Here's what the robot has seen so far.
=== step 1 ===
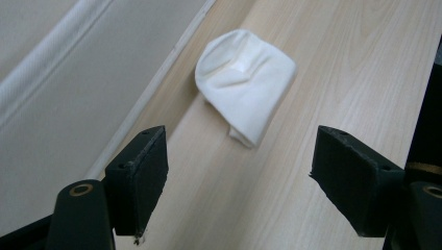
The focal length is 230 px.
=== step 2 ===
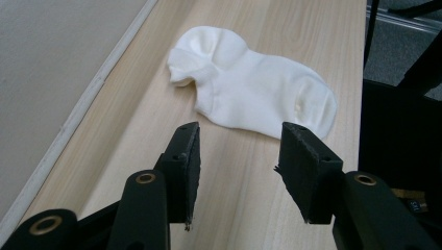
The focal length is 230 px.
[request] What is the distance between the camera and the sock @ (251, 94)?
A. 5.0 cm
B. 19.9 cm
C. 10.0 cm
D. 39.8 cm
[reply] B.
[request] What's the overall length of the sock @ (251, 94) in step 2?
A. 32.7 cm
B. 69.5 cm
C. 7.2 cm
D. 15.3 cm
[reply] D.
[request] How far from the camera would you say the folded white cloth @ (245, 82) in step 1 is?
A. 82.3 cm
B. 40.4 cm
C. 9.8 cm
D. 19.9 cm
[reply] D.
